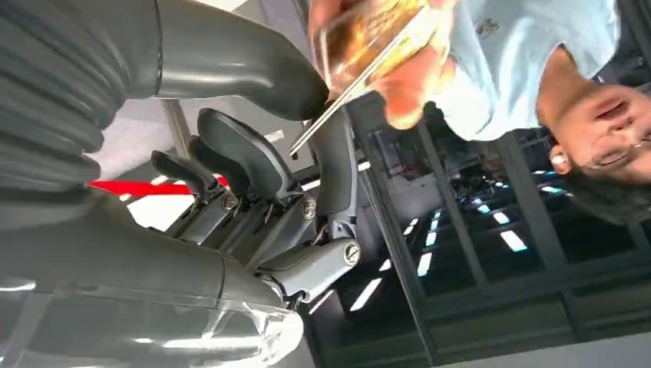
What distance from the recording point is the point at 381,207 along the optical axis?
3.450 m

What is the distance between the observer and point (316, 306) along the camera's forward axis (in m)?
4.143

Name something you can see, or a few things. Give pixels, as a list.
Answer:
- card [361, 46]
